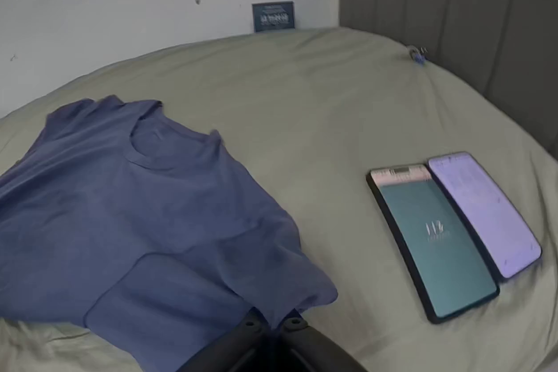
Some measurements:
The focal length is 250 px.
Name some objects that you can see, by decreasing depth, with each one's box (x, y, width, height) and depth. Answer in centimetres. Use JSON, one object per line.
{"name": "small blue object", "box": [252, 2, 43, 31], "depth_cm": 88.4}
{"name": "smartphone with teal screen", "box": [366, 164, 133, 160], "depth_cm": 16.6}

